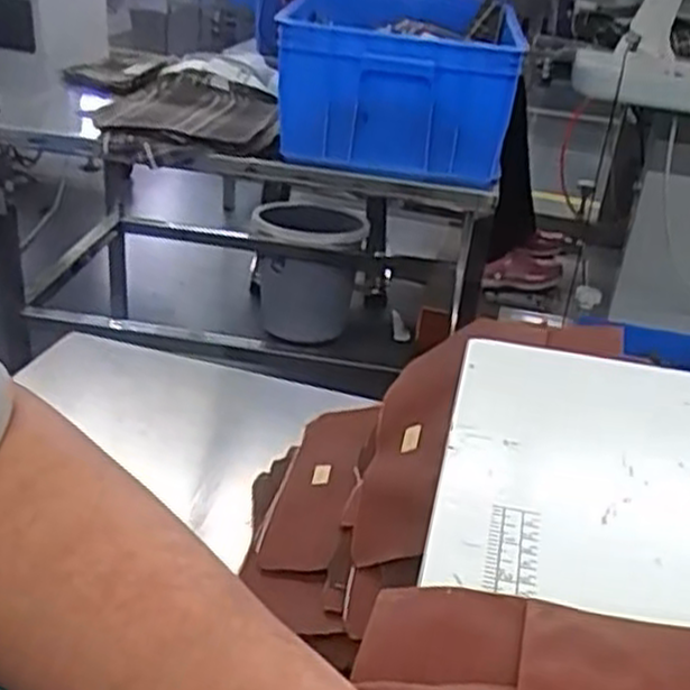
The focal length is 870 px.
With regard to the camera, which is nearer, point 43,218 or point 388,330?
point 388,330

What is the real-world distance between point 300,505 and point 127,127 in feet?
2.498

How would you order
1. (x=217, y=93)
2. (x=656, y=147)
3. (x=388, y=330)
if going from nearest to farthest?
(x=217, y=93) < (x=656, y=147) < (x=388, y=330)

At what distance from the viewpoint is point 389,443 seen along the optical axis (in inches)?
31.17

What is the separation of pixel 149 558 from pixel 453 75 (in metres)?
1.075

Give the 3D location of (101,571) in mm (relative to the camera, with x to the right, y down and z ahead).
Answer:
(-77, 72, 278)

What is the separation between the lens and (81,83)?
1613 mm

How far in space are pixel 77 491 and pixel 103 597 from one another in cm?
4.5

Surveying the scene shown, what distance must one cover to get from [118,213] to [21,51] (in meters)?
0.647

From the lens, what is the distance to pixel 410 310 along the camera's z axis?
222.6 centimetres

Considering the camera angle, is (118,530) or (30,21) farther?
(30,21)

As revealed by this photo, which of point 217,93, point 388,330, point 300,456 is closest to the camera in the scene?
point 300,456

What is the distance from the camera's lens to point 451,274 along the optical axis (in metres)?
2.024

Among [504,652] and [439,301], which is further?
[439,301]

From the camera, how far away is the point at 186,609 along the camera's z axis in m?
0.266

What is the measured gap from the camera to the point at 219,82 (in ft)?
5.141

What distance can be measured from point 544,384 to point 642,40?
1.131 meters

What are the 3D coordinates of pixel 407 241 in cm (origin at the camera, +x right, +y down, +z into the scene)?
(20.4, -33.4, 283.4)

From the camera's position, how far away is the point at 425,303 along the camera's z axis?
215.3 cm

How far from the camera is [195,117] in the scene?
1.477m

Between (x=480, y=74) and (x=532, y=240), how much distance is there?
112.2 centimetres

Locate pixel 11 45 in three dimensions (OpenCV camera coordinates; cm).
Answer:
(-81.5, -73.2, 219.1)

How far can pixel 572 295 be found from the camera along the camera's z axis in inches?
79.72
